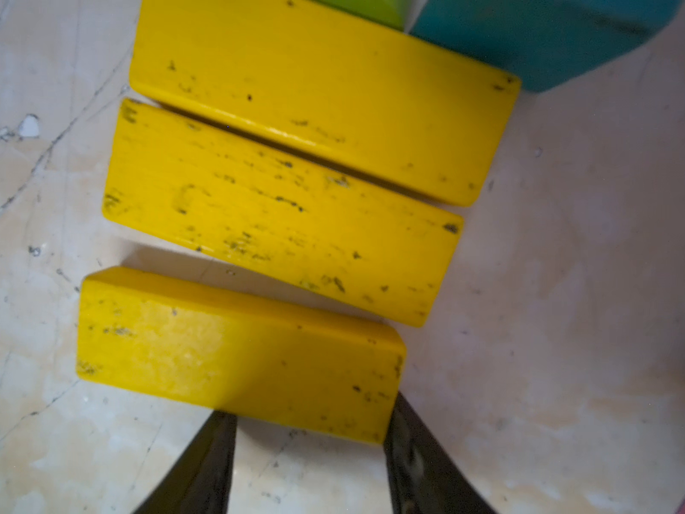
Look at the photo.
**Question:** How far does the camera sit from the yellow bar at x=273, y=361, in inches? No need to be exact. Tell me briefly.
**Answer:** In camera coordinates, the yellow bar at x=273, y=361 has a depth of 3 in.

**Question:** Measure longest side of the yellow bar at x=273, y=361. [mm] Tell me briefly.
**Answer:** Judging from the image, the yellow bar at x=273, y=361 is about 90 mm long.

